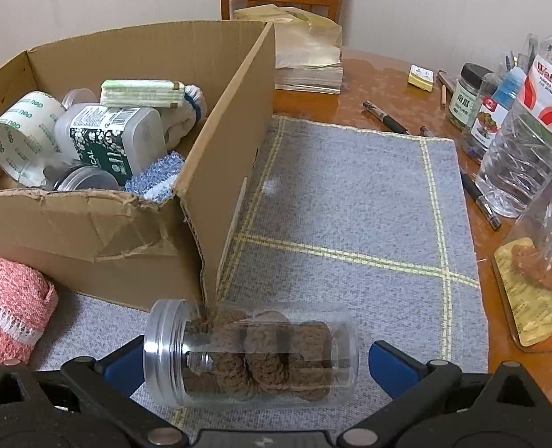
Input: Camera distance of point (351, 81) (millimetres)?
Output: about 405 millimetres
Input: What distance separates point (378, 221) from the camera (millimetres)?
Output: about 237 millimetres
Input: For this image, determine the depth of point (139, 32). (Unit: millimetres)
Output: about 250 millimetres
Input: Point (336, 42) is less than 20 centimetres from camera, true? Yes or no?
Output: no
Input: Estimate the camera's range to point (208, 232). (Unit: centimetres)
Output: about 13.1 centimetres
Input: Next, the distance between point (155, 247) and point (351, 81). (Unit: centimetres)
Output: about 37.9 centimetres
